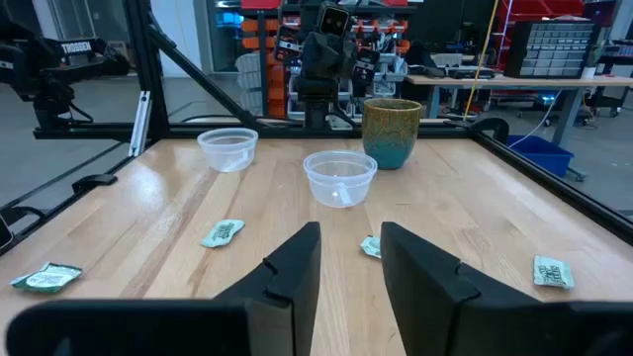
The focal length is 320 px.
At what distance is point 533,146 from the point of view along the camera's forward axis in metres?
2.62

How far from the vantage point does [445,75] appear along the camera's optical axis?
2.31m

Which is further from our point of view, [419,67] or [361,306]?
[419,67]

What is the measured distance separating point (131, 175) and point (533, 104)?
4.91 metres

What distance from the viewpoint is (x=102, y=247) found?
0.36 metres

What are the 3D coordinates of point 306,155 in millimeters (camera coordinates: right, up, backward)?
(-24, 48, -638)

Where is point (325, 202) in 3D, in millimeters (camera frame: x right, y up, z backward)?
(11, -32, -455)

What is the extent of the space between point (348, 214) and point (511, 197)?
25.8 cm

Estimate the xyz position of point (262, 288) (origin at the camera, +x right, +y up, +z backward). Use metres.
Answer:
(-0.011, -0.021, -0.062)

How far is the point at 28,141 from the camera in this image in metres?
3.35

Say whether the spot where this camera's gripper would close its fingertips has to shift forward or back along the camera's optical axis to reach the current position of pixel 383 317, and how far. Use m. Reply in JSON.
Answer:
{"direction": "forward", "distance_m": 0.170}

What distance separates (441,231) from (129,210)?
16.56 inches

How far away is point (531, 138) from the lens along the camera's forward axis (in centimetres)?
264.8

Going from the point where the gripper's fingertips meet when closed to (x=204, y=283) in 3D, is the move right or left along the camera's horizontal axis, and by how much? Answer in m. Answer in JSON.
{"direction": "left", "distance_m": 0.123}

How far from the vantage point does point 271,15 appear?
8.032ft

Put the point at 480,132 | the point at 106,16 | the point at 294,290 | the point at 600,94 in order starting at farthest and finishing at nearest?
the point at 106,16 > the point at 600,94 > the point at 480,132 > the point at 294,290

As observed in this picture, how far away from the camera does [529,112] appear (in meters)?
4.09

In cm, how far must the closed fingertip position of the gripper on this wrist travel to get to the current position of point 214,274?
25.9

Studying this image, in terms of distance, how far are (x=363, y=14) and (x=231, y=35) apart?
145.58 inches

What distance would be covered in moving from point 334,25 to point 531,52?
2.37m

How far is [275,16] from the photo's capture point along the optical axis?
8.017 ft

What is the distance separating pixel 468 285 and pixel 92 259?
40.1 centimetres

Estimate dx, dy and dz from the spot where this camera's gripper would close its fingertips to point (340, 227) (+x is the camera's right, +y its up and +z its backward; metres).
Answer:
(0.018, -0.042, -0.296)

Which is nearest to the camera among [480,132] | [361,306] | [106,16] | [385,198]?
[361,306]

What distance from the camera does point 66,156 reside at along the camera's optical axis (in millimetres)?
3005

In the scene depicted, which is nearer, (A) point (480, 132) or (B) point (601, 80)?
(A) point (480, 132)

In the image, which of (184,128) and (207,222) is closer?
(207,222)
